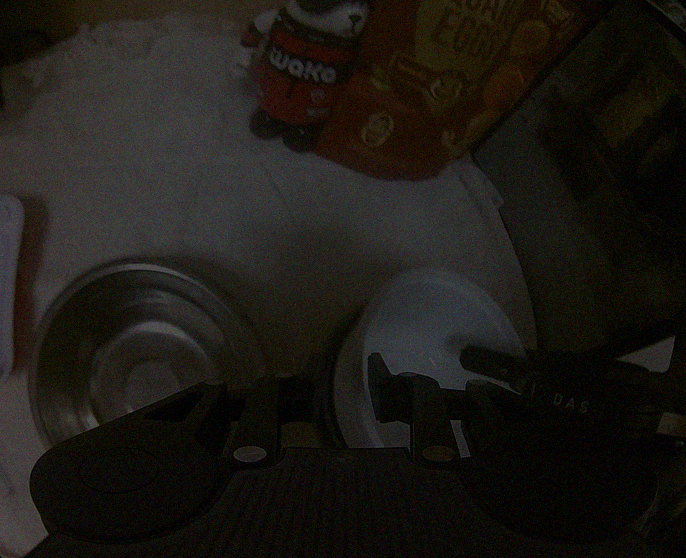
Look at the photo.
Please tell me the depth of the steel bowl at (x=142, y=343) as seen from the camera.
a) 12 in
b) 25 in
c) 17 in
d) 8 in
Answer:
d) 8 in
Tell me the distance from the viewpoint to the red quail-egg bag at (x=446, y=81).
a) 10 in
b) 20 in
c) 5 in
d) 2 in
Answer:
a) 10 in
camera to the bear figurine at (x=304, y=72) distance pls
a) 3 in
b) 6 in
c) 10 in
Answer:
c) 10 in
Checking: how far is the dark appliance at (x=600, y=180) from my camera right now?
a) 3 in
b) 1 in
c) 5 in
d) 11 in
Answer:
d) 11 in
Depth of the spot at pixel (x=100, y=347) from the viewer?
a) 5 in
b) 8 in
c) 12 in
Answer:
b) 8 in
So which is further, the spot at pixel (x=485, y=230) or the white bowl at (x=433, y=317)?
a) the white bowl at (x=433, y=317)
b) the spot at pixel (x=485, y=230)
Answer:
b) the spot at pixel (x=485, y=230)
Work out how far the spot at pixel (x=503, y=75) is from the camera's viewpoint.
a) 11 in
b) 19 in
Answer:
a) 11 in
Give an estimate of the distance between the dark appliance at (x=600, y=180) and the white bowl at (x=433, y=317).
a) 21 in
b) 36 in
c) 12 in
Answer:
c) 12 in
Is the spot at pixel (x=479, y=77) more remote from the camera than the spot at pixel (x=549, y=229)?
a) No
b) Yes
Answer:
a) No
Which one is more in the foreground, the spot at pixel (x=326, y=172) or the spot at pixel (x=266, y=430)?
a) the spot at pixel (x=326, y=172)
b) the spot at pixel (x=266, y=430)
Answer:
b) the spot at pixel (x=266, y=430)
